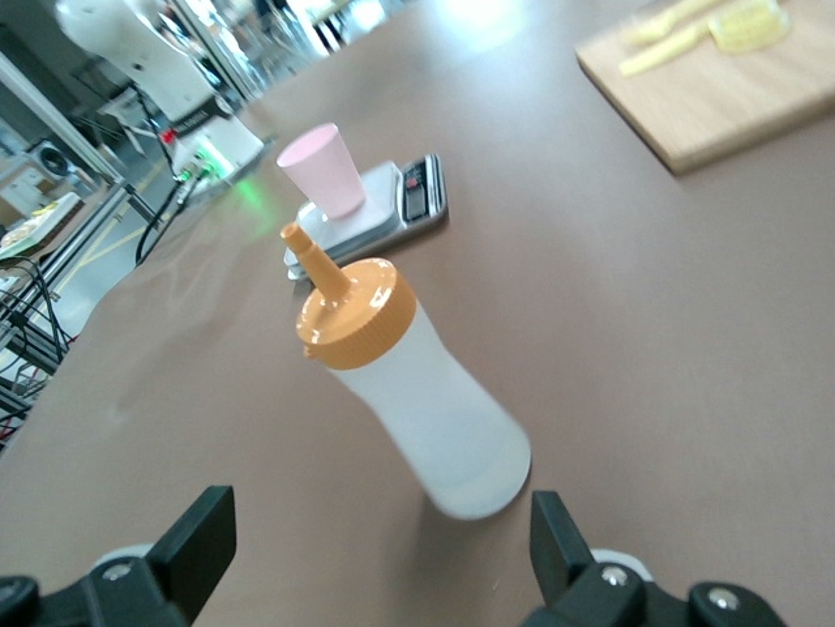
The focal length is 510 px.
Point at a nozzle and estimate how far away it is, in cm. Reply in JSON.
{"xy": [326, 274], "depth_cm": 22.0}
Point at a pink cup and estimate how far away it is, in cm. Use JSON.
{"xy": [317, 162], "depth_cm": 53.5}
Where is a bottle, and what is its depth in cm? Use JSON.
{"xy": [363, 323], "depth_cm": 20.9}
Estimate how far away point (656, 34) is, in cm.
56.9
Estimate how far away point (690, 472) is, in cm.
26.1
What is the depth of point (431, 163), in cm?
61.8
